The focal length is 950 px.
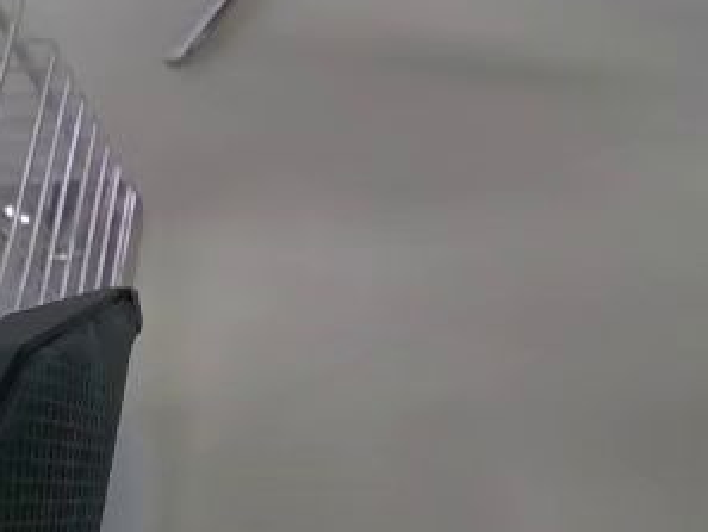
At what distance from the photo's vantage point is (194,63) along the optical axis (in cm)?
33.7

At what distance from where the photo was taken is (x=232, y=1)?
13.83 inches

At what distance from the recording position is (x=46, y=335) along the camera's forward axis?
80 millimetres

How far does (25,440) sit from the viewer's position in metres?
0.07

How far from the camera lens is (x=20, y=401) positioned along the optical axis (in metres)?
0.07

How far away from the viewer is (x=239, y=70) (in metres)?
0.33

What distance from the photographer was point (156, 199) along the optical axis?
0.31 metres

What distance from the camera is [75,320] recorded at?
8.7cm
